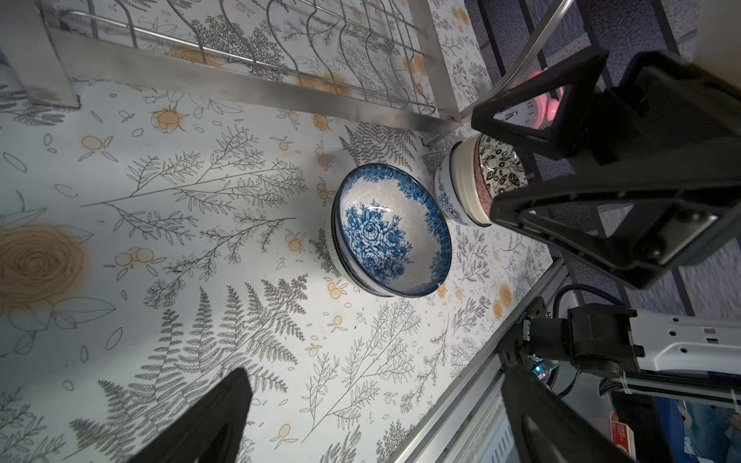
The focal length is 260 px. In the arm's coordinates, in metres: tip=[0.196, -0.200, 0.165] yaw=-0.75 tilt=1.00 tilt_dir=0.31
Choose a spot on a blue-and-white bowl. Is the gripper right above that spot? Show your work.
Blue-and-white bowl: pixel (392, 225)
Spot straight below the gripper: (259, 353)
Error right in the image ≈ 0.108 m
Error up in the image ≈ 0.114 m
Image right, in the arm's axes = (cos(yaw), sin(yaw)) = (cos(-0.75), sin(-0.75)) = (0.732, -0.682)
Image up, in the arm's axes = (-sin(yaw), cos(yaw)) = (0.682, 0.732)
Move = error right * image right + error up * image up = 0.108 * (0.732, -0.682) + 0.114 * (0.682, 0.732) = (0.157, 0.010) m
New position = tip + move = (0.196, -0.200) + (0.157, 0.010) = (0.353, -0.190) m
Distance to move = sqrt(0.157^2 + 0.010^2) = 0.157 m
Lined up (within 0.02 m)? 0.157 >= 0.02, so no
